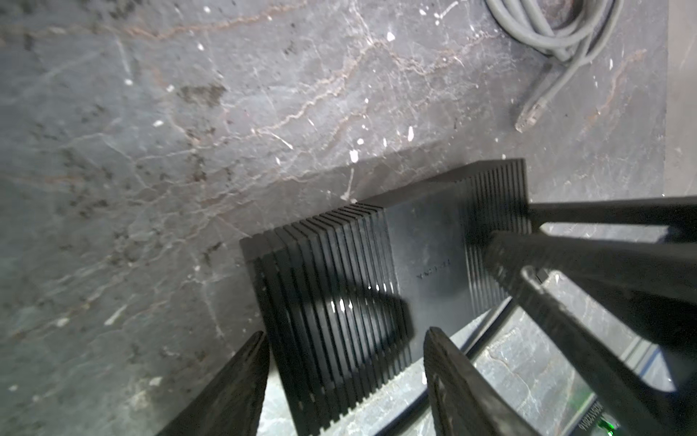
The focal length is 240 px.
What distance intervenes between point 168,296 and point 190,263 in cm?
1.2

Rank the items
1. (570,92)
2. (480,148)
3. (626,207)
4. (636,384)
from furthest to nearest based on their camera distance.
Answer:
1. (570,92)
2. (480,148)
3. (626,207)
4. (636,384)

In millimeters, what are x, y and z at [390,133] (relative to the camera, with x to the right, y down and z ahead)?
(22, -35, 125)

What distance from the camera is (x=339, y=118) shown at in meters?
0.111

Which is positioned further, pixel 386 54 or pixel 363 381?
pixel 386 54

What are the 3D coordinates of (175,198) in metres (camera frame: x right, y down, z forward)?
(-0.060, -0.003, 0.085)

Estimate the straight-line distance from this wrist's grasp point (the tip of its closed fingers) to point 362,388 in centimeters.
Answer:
1.7

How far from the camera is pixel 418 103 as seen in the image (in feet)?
0.433

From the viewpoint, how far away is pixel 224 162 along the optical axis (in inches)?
3.59

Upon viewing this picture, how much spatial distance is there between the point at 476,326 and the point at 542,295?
89 mm

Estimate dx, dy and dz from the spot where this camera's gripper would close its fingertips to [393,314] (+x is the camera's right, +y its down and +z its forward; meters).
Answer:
(0.020, -0.010, 0.004)

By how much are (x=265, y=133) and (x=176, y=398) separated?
0.098 metres

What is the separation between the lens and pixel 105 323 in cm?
7.8

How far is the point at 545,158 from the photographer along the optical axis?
0.638 ft

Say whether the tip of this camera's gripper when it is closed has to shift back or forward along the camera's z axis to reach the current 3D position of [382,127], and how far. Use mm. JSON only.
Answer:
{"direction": "forward", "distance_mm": 28}

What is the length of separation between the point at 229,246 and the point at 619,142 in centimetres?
38.6

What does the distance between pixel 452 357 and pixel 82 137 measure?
0.128m

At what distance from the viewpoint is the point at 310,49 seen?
103 millimetres

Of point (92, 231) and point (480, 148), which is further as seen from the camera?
point (480, 148)

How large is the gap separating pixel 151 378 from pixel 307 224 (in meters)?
0.073

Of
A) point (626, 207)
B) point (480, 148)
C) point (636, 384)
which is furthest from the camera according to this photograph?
point (480, 148)

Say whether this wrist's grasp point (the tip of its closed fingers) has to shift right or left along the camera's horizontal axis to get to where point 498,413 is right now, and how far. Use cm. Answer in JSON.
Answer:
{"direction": "right", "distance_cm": 3.5}

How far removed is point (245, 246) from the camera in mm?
91

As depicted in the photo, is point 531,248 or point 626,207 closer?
point 531,248

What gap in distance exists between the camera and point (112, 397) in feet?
0.264

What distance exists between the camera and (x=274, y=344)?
81 mm

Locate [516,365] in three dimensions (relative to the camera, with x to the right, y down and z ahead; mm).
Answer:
(134, 117, 193)
